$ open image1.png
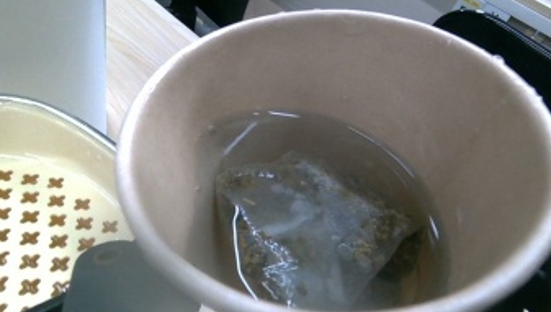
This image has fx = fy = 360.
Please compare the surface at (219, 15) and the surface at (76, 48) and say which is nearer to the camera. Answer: the surface at (76, 48)
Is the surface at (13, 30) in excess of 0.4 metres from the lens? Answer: no
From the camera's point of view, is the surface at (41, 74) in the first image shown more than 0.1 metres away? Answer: yes
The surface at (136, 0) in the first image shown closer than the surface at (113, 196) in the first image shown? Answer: no
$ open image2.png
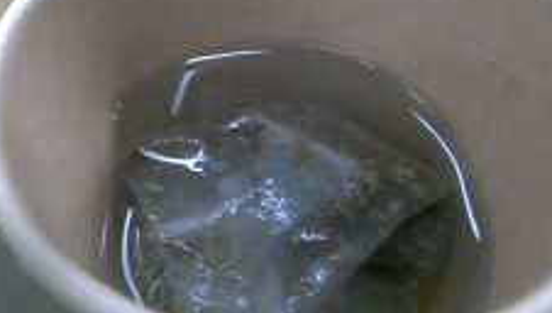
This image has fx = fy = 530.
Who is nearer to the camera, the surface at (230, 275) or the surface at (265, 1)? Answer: the surface at (230, 275)
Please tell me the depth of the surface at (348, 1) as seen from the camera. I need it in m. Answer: 0.107 metres
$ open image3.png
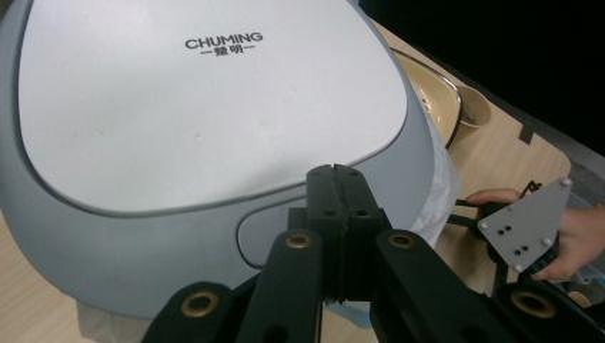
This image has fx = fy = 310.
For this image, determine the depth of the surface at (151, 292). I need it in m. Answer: 0.101 metres
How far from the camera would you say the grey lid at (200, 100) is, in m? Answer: 0.132 metres
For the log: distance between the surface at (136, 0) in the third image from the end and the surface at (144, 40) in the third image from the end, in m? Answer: 0.109 metres
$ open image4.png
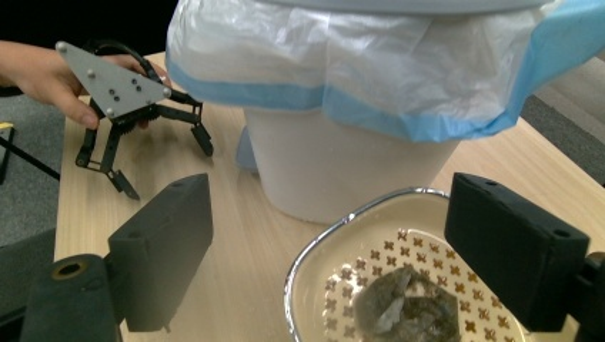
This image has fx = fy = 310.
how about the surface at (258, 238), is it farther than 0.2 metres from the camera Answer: yes
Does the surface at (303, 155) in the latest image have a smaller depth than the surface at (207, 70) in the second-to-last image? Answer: no
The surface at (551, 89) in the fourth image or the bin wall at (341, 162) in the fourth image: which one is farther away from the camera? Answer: the surface at (551, 89) in the fourth image
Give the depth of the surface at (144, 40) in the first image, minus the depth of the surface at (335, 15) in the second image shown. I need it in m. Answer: 0.365 metres
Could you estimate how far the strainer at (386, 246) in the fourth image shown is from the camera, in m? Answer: 0.219 metres
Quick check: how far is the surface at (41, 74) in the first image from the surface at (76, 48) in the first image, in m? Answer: 0.024 metres
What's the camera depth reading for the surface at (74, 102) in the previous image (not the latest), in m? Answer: 0.121 metres
